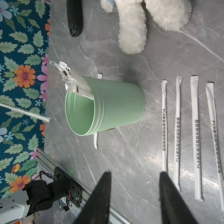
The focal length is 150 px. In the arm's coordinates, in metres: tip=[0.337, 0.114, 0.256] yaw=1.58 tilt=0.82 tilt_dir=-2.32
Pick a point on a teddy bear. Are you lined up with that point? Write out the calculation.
Teddy bear: pixel (140, 1)
Spot straight below the gripper: (209, 131)
Error right in the image ≈ -0.117 m
Error up in the image ≈ 0.258 m
Image right, in the arm's axes = (cos(yaw), sin(yaw)) = (cos(1.58), sin(1.58)) = (-0.009, 1.000)
Image up, in the arm's axes = (-sin(yaw), cos(yaw)) = (-1.000, -0.009)
Move = error right · image right + error up · image up = -0.117 · (-0.009, 1.000) + 0.258 · (-1.000, -0.009) = (-0.257, -0.119) m
Target = tip + move = (0.337, 0.114) + (-0.257, -0.119) = (0.080, -0.005) m
Distance to move = √((-0.257)² + (-0.119)²) = 0.283 m
Lined up (within 0.02 m)? 0.283 ≥ 0.02, so no
